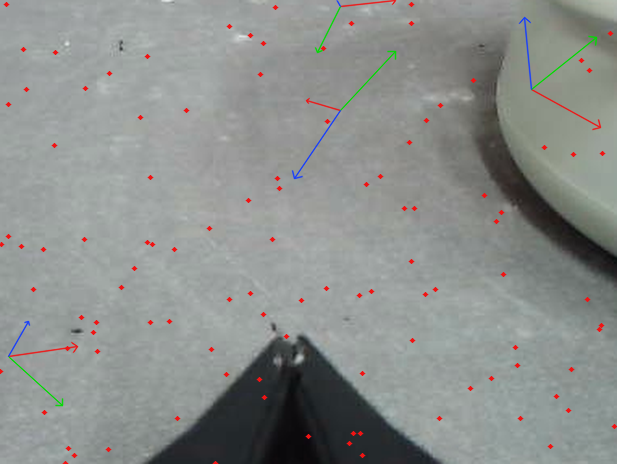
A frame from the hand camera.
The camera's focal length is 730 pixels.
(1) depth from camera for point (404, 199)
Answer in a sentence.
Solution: I'd estimate 34.5 centimetres.
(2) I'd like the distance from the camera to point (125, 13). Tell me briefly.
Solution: About 49.6 centimetres from the camera.
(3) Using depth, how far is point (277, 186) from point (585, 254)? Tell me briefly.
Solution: ~14.0 centimetres
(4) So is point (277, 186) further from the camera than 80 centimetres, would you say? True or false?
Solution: false
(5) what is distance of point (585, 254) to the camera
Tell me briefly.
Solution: Close to 32.1 centimetres.
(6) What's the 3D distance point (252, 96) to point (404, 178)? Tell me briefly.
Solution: approx 11.0 centimetres
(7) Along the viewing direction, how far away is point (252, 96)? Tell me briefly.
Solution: 41.6 centimetres, roughly.
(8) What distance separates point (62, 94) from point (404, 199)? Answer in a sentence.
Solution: I get 20.1 centimetres.
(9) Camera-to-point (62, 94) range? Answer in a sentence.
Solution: It's 40.4 centimetres away.
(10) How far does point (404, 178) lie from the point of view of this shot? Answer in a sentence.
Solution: It's roughly 35.9 centimetres from the lens.
